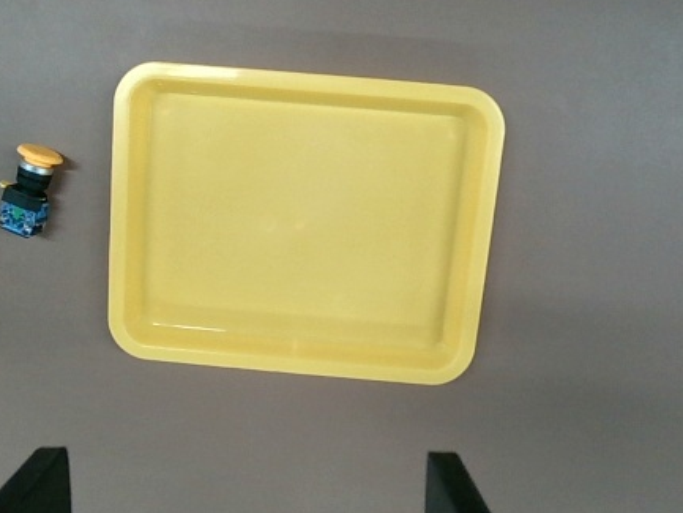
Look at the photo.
What is the depth value of the yellow-capped buttons at pixel (x=27, y=188) (mm)? Maybe 523 millimetres.
Report the depth value at the point at (x=369, y=70). (in mm) The camera is 537 millimetres from the point at (x=369, y=70).
Tell me the distance from the viewpoint to the point at (x=358, y=337). (in mm) Its depth is about 585 millimetres.
Give the depth of the yellow tray at pixel (x=308, y=360) relative to the camera. (in mm) 562 millimetres or so.
Range to the point at (x=10, y=134) (mm)? 537 millimetres.
What's the 3D distance the yellow-capped buttons at pixel (x=27, y=188) to the point at (x=199, y=400) (mm)? My estimate is 255 millimetres.
